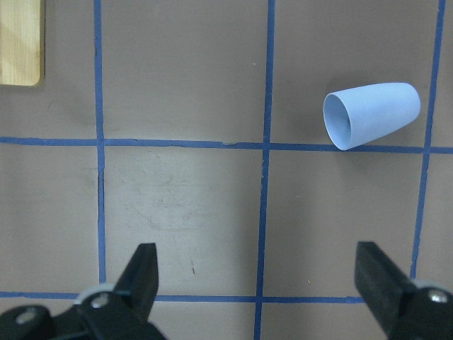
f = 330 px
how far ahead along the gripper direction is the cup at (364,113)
10.5in.
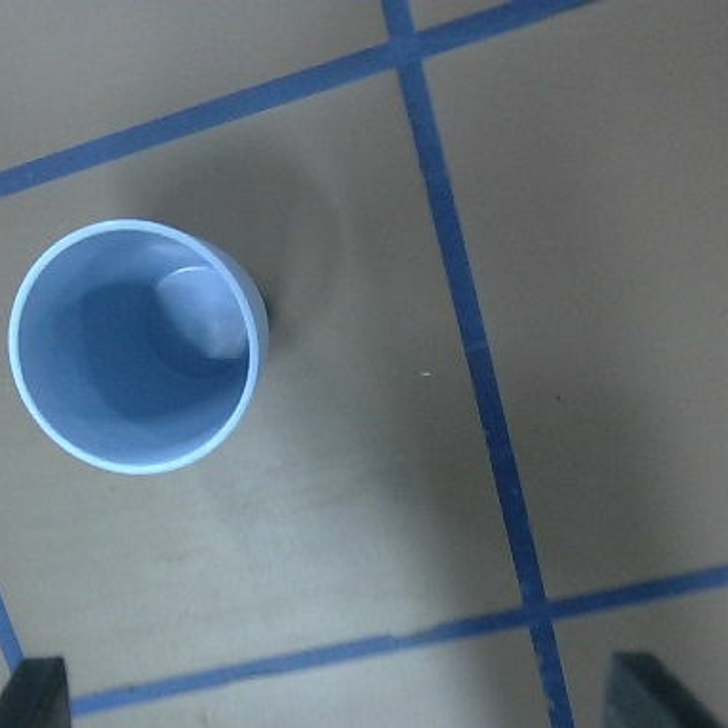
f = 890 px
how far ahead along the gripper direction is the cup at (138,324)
8.8in.
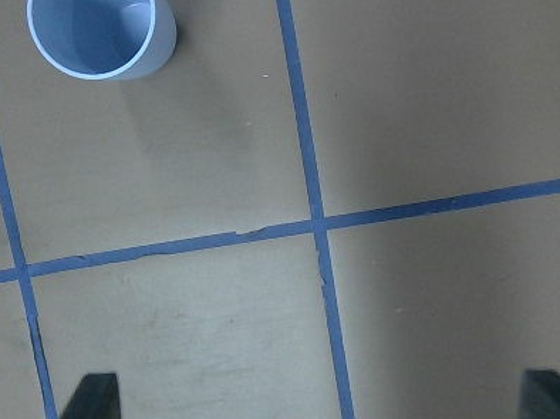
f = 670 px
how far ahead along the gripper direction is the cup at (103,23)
13.8in.
